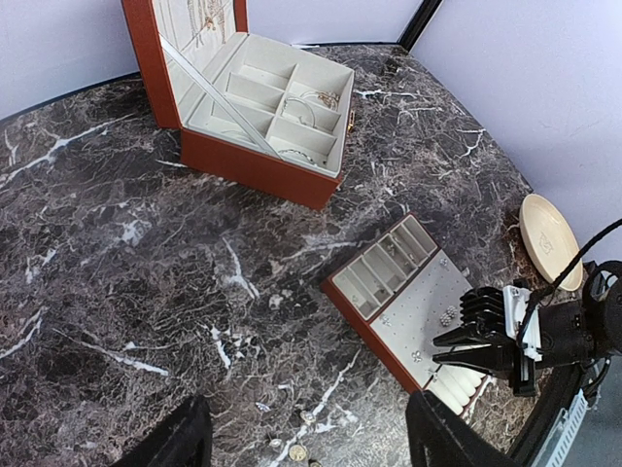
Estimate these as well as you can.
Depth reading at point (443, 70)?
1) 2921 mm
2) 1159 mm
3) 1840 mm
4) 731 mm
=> 4
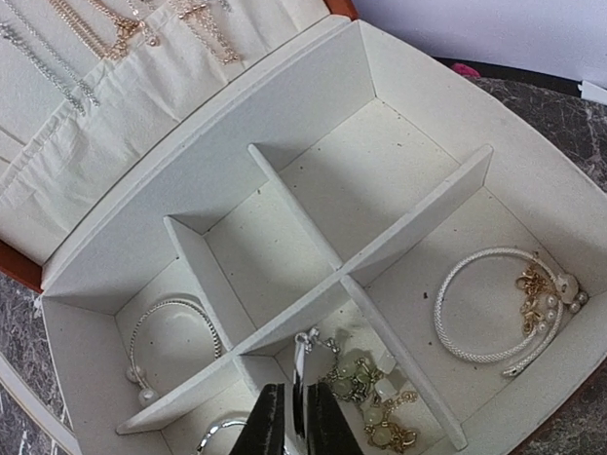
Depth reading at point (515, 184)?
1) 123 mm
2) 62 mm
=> 1
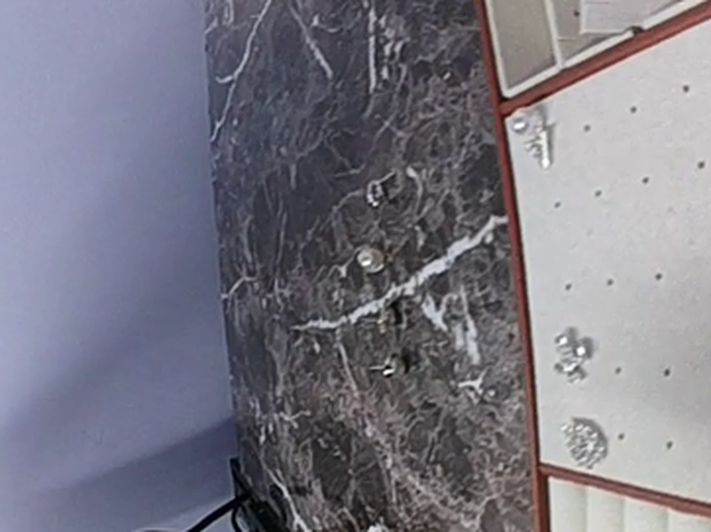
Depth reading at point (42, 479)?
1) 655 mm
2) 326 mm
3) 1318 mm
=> 1
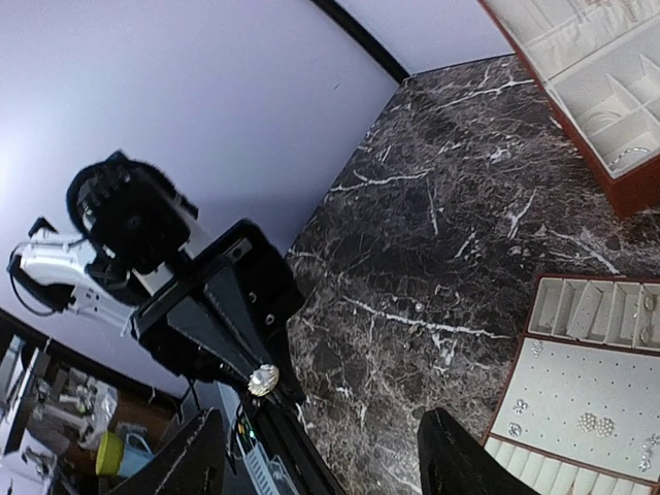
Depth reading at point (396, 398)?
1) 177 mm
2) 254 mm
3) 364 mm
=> 3
